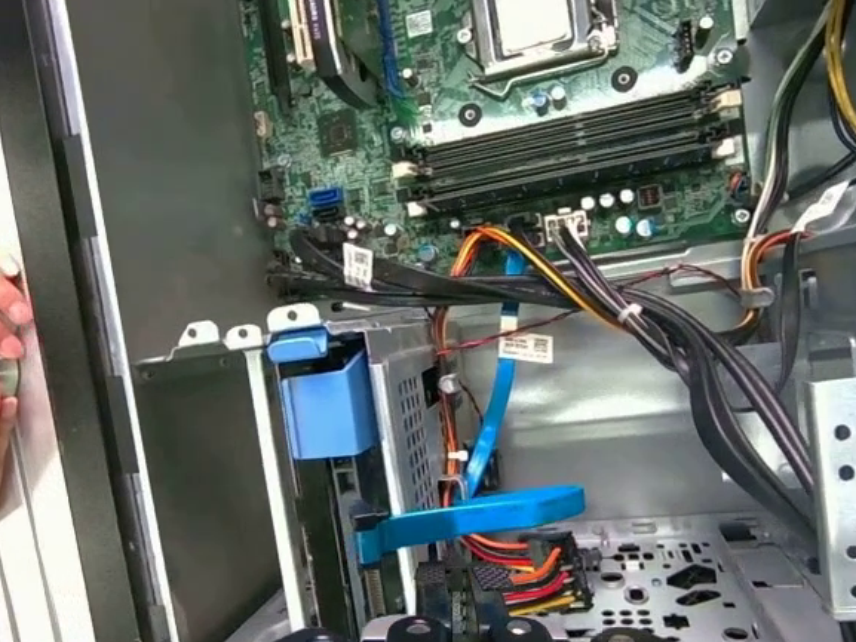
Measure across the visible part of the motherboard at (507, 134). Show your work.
Actual size ≈ 24.3 cm
Edge pixels: (257, 134), (742, 134)
Size in the image = 742 - 257 = 485 px
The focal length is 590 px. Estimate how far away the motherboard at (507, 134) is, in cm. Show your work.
Distance = focal length · actual size / size in the image = 590 · 24.3 / 485 = 29.6 cm
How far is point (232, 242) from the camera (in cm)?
29.1
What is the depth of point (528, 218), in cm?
27.7
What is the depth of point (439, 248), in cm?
30.9
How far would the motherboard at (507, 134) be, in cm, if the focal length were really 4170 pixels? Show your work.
Distance = focal length · actual size / size in the image = 4170 · 24.3 / 485 = 208.9 cm
